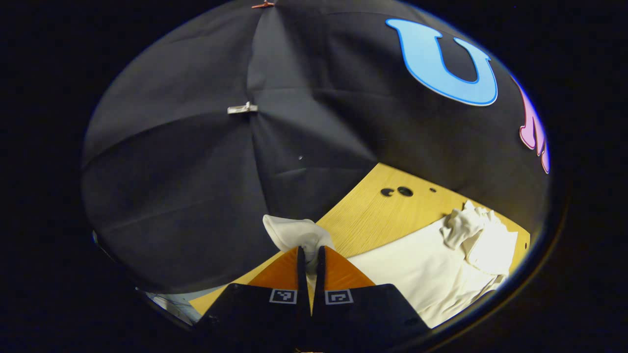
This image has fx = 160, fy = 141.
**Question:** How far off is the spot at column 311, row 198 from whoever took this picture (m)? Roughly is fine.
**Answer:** 0.65 m

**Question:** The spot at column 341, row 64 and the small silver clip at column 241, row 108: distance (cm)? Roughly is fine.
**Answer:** 35 cm

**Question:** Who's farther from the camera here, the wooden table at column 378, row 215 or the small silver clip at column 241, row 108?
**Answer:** the small silver clip

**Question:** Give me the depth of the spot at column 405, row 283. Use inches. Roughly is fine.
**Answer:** 7 in

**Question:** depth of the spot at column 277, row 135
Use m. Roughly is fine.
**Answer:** 0.51 m

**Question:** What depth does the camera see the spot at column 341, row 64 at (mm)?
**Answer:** 347 mm

